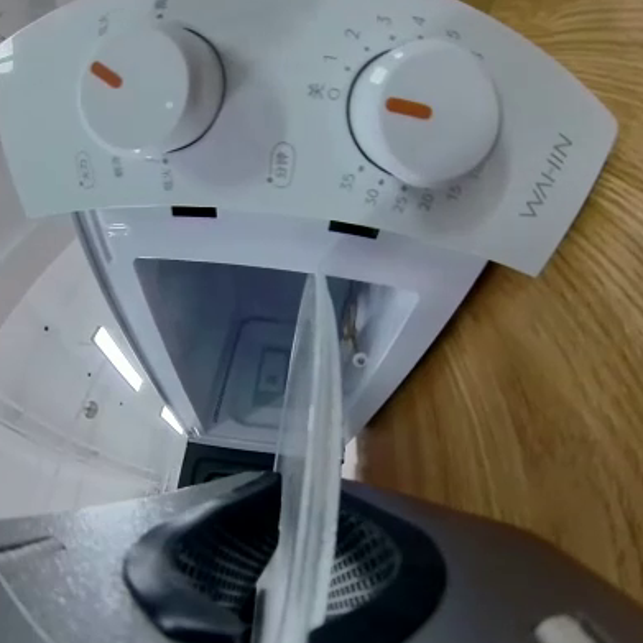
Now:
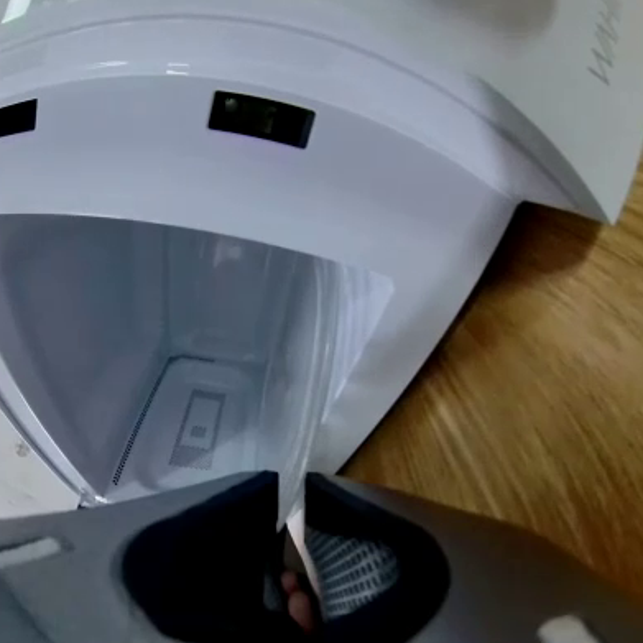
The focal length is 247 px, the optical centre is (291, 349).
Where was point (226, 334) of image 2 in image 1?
[288, 298]
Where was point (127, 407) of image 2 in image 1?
[217, 363]
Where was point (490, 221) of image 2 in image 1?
[475, 261]
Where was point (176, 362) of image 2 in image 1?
[248, 324]
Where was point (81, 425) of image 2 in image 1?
[196, 379]
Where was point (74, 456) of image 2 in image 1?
[194, 402]
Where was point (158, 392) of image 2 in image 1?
[236, 350]
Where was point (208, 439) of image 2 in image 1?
[279, 385]
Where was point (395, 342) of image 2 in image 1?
[421, 322]
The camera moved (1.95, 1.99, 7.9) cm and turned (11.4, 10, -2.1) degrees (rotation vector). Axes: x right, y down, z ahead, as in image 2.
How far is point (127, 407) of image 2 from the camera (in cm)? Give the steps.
In image 1: (217, 363)
Lens distortion: too large to triangulate
Estimated depth ≈ 27.9 cm
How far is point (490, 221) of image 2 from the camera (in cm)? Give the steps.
In image 1: (475, 261)
Lens distortion: too large to triangulate
Estimated depth ≈ 6.0 cm
